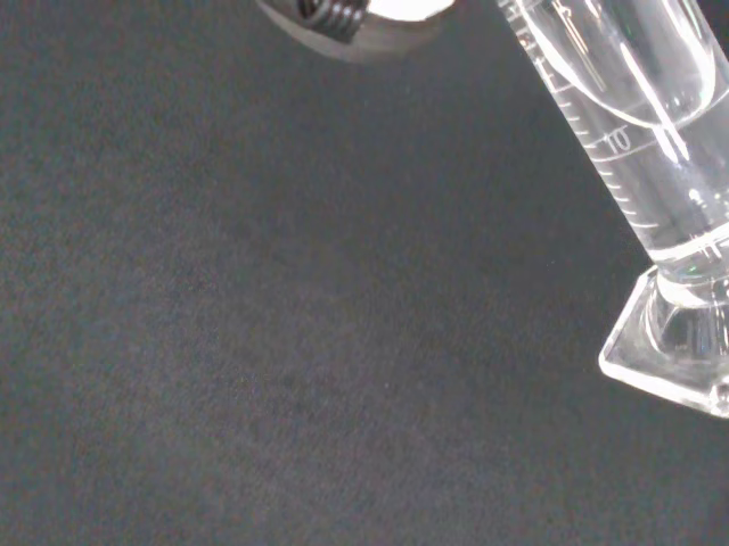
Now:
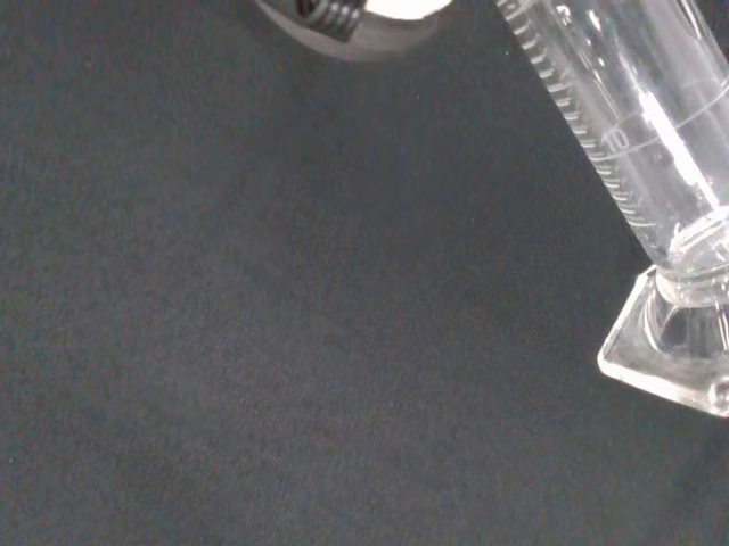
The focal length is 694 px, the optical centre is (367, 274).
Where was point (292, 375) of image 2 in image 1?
[273, 349]
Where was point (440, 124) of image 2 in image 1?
[452, 61]
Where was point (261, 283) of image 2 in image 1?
[241, 242]
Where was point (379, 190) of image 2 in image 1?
[379, 137]
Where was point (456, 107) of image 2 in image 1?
[471, 41]
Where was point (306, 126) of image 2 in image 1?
[298, 62]
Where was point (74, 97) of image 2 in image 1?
[40, 27]
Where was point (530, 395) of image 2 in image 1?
[549, 380]
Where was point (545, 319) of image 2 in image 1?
[569, 291]
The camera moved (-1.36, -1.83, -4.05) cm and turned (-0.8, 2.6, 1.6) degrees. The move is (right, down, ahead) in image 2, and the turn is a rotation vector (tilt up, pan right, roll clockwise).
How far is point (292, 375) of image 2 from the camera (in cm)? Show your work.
Same point in image 1: (273, 349)
Lens distortion: small
Corrected for the turn = (273, 349) rotated by (0.8, -2.6, -1.6) degrees = (243, 343)
Parallax in x = 243 - 292 = -49 px
Pixels from centre = 243 - 367 = -124 px
Depth = (focal length * move right - pixels from centre * move ahead) / parallax = (694 * (-1.36) - (-124) * (-4.05)) / (-49) = (-943.84 - 502.2) / (-49) = -1446.04 / (-49) = 29.5 cm
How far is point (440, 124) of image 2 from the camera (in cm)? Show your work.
Same point in image 1: (452, 61)
Lens distortion: small
Corrected for the turn = (452, 61) rotated by (0.8, -2.6, -1.6) degrees = (414, 49)
Parallax in y = 49 - 124 = -75 px
Pixels from centre = 49 - 274 = -225 px
Depth = (focal length * move down - pixels from centre * move ahead) / parallax = (694 * (-1.83) - (-225) * (-4.05)) / (-75) = (-1270.02 - 911.25) / (-75) = -2181.27 / (-75) = 29.1 cm
